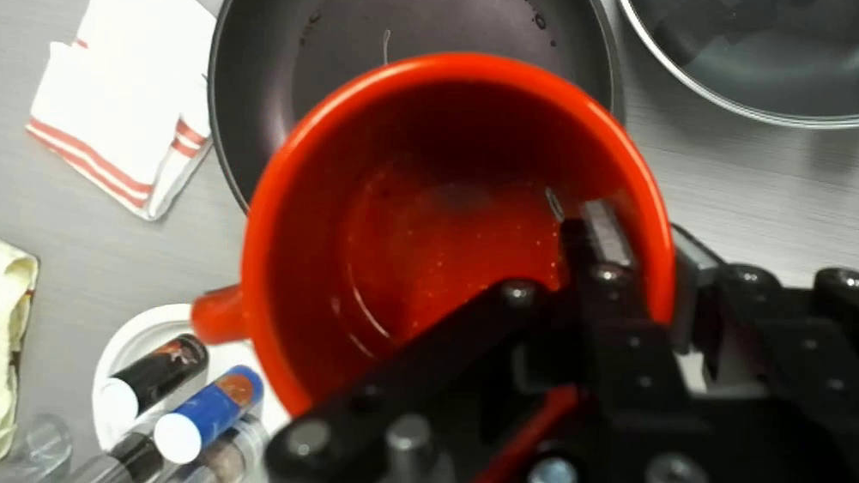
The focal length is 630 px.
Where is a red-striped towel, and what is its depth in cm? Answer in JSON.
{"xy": [116, 105], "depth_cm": 55.0}
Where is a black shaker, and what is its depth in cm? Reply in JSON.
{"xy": [160, 372], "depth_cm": 51.7}
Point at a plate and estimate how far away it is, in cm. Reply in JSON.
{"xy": [144, 326], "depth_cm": 57.3}
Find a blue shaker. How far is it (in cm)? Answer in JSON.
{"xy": [210, 410], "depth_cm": 48.7}
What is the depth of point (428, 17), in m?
0.495
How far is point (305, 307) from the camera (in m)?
0.164
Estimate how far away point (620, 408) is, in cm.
8.5
